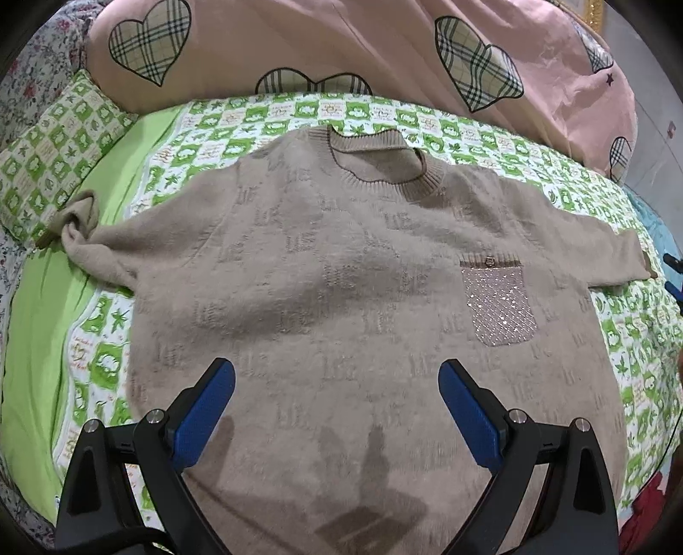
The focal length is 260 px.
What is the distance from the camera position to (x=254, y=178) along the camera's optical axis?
0.266 metres

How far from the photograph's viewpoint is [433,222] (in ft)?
0.833

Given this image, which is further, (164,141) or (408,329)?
(164,141)

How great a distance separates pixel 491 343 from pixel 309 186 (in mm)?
222

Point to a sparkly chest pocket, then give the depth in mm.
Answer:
(500, 305), 222 mm

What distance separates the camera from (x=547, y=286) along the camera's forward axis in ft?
0.746

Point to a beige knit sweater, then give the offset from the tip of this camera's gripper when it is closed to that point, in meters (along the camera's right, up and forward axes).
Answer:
[341,278], offset (0.005, 0.041, 0.071)

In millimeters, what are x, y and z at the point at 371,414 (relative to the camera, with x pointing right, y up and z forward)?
(25, -91, 169)

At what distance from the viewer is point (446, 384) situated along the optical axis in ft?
0.349

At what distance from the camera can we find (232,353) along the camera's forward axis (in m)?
0.184

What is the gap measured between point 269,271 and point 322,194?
86mm

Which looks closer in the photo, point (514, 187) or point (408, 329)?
point (408, 329)

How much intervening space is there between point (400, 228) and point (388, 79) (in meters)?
0.315

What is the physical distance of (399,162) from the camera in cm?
27.3

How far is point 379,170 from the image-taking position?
11.34 inches

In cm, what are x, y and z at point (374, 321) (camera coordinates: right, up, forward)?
(3.0, -2.8, 20.6)

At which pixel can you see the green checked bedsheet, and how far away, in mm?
(427, 118), 361 mm

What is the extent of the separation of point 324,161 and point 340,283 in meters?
0.158

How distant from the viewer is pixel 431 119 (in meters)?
0.362

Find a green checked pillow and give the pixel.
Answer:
[55,146]

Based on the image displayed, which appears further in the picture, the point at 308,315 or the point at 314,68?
the point at 314,68
